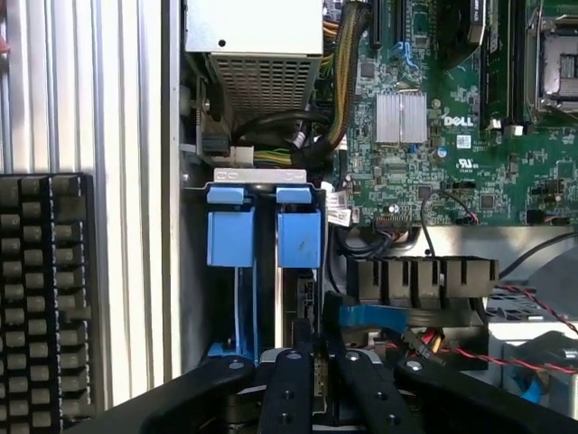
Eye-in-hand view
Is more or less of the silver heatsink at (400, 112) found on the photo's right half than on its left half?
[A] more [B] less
[A] more
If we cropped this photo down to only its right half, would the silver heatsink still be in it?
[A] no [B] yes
[B] yes
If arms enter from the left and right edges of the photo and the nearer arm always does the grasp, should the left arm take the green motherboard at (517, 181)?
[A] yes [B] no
[B] no
